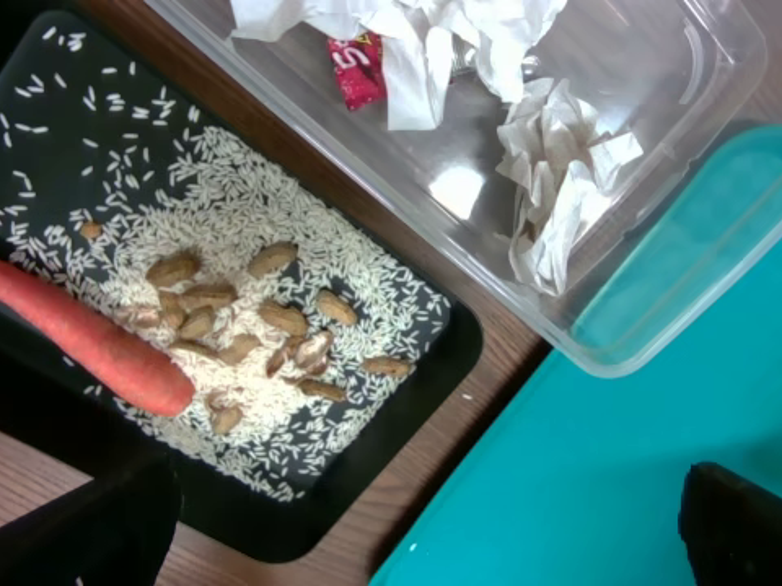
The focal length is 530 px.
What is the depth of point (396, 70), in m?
0.227
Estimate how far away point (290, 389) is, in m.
0.303
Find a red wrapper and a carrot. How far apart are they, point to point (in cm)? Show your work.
Red wrapper: pixel (355, 54), depth ~ 22.4 cm
Carrot: pixel (131, 367), depth ~ 26.9 cm
Difference across the image ~ 18.5 cm
Depth difference = 26.9 - 22.4 = 4.5 cm
Total distance = sqrt(difference across the image**2 + depth difference**2) = sqrt(18.5**2 + 4.5**2) = 19.0 cm
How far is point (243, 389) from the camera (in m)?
0.295
